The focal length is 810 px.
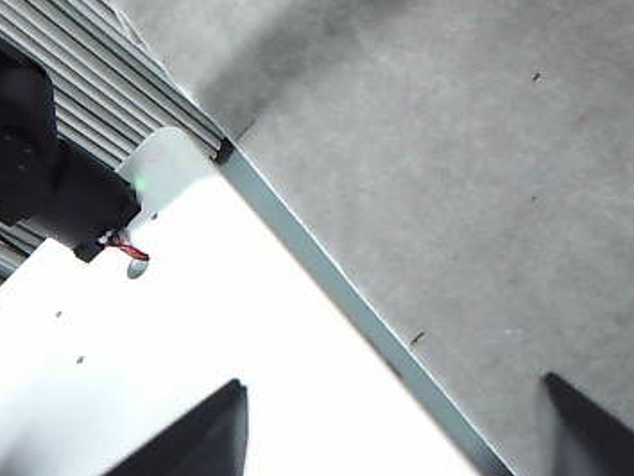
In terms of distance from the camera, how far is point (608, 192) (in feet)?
1.225

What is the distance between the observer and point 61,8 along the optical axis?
4.716 ft

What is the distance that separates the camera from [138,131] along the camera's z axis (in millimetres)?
1675

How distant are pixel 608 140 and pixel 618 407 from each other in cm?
13.3

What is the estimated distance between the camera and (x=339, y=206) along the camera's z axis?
1.547 feet

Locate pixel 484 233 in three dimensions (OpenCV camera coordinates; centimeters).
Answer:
(8.5, -0.2, 40.5)

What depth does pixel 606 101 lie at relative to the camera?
39.6 centimetres

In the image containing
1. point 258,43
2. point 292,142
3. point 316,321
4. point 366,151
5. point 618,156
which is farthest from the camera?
point 258,43

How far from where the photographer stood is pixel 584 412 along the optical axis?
105 millimetres

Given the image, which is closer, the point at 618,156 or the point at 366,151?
the point at 618,156

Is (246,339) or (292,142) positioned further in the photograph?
(292,142)

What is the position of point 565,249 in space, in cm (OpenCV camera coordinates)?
(11.7, 0.6, 37.4)

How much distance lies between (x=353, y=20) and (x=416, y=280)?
212mm

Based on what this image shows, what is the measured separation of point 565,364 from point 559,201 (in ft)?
0.273

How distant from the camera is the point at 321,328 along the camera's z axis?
1.441ft

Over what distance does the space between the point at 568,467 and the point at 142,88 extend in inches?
62.69

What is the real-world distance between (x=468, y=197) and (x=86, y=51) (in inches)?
48.89

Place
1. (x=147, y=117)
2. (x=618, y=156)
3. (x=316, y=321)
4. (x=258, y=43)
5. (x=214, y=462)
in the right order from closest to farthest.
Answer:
(x=214, y=462) → (x=618, y=156) → (x=316, y=321) → (x=258, y=43) → (x=147, y=117)

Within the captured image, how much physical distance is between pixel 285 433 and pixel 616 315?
178 millimetres

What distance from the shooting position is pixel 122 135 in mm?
1663

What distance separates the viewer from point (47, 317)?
580mm

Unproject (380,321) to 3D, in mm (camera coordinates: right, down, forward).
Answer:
(33, 43, 421)

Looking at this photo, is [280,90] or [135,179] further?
[135,179]
